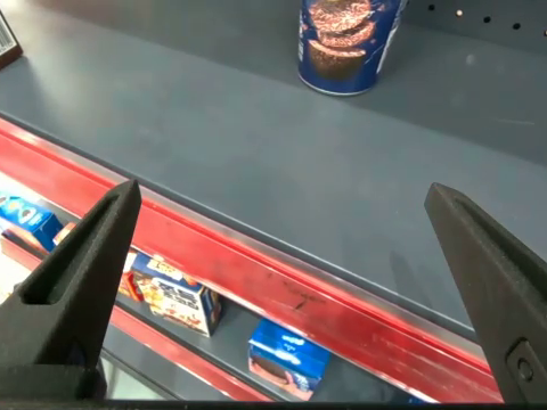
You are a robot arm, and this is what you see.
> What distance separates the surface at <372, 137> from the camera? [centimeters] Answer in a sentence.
The distance between the lens and the surface at <372, 137> is 25 centimeters.
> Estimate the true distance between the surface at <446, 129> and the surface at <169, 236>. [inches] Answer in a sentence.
The actual distance between the surface at <446, 129> and the surface at <169, 236> is close to 8 inches.
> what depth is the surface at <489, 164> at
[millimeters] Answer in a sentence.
The estimated depth of the surface at <489, 164> from the camera is 241 millimeters.
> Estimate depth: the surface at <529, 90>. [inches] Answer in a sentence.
Measured from the camera, the surface at <529, 90> is 11 inches away.
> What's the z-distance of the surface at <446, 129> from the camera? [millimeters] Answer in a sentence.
Along the camera's viewing axis, the surface at <446, 129> is 259 millimeters out.
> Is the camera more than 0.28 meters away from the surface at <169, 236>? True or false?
False
